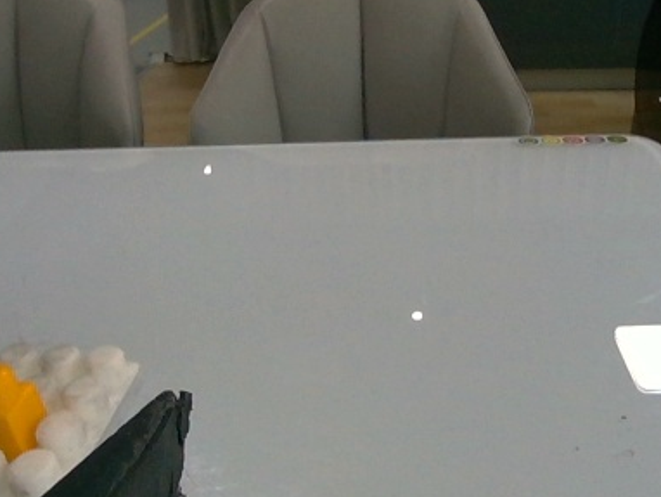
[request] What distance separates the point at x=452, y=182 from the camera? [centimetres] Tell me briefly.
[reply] About 77.1 cm.
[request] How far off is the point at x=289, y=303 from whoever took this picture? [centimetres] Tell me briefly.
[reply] I'd estimate 58.6 cm.
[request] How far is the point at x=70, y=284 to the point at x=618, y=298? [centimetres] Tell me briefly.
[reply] About 47.8 cm, straight-line.
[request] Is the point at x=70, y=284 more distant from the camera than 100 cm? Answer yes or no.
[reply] no
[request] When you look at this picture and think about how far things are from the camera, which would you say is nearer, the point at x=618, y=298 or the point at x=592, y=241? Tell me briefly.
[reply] The point at x=618, y=298.
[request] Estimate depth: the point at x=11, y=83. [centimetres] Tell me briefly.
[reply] About 110.9 cm from the camera.
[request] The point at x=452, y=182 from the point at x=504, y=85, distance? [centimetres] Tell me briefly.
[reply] ~23.8 cm
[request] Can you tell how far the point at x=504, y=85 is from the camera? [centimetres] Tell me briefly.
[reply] Maybe 92.7 cm.
